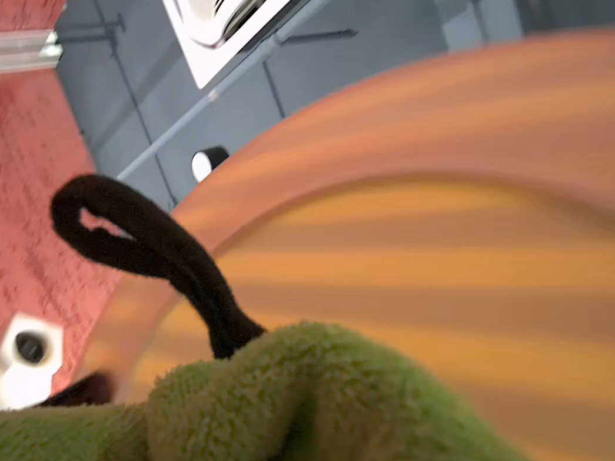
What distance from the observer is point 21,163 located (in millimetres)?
528

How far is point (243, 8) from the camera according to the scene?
5.727 feet

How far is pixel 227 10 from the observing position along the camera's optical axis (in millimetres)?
1783

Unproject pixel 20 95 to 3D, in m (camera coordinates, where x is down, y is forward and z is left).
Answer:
(-0.200, 0.546, 0.441)

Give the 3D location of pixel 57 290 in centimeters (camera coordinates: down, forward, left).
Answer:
(8.4, 53.1, 38.0)

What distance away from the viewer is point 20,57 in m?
0.544

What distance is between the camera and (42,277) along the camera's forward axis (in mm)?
517

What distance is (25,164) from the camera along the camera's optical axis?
0.532m

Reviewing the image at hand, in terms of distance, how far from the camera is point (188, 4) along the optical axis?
1884 mm

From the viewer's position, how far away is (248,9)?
174.1 cm

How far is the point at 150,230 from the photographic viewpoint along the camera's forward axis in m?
0.077
